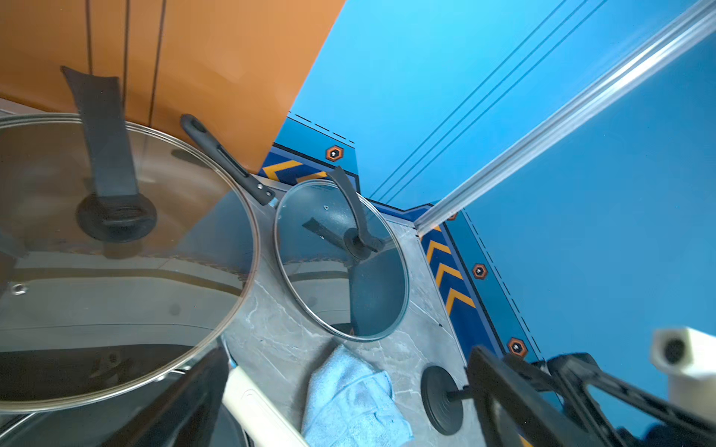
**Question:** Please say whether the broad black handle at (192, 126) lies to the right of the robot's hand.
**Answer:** Nope.

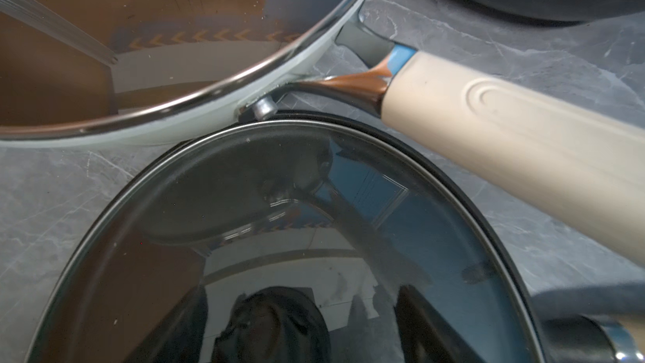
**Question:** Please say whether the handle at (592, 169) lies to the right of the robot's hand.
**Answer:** Yep.

